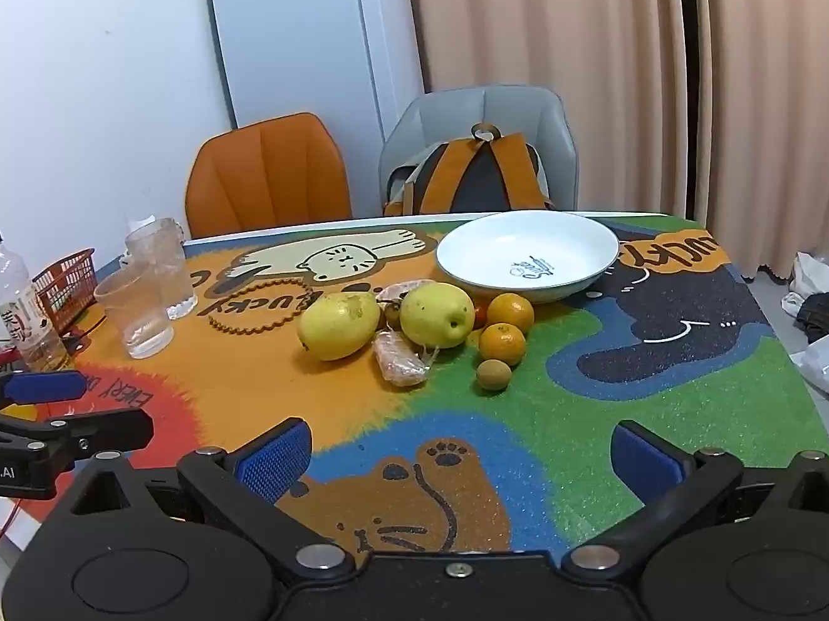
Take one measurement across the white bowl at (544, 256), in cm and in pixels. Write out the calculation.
Actual size ≈ 20.1 cm
Edge pixels: (436, 256), (616, 256)
Size in the image = 616 − 436 = 180 px
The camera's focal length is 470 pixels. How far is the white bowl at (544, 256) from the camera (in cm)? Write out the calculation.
Distance from the camera = focal length × actual size / size in the image = 470 × 20.1 / 180 = 52.5 cm
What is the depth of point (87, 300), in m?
0.648
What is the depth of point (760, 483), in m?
0.075
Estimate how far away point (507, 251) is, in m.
0.578
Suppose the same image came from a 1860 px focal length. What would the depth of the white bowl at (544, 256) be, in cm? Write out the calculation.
Distance from the camera = focal length × actual size / size in the image = 1860 × 20.1 / 180 = 207.7 cm
